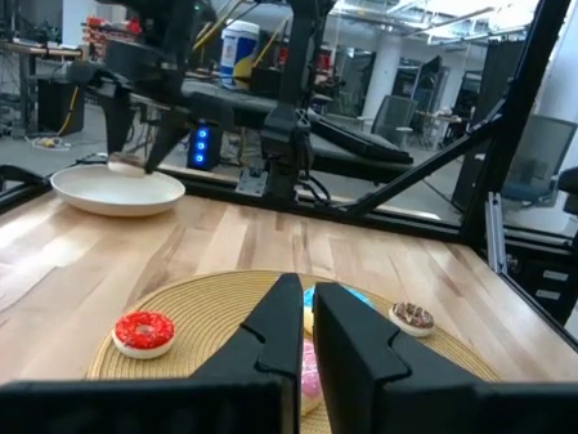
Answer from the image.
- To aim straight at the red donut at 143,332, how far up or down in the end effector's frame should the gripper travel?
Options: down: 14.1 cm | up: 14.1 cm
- down: 14.1 cm
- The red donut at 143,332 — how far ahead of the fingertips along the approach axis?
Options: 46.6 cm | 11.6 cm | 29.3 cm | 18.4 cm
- 18.4 cm
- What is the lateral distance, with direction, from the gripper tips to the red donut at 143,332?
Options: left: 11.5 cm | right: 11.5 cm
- left: 11.5 cm
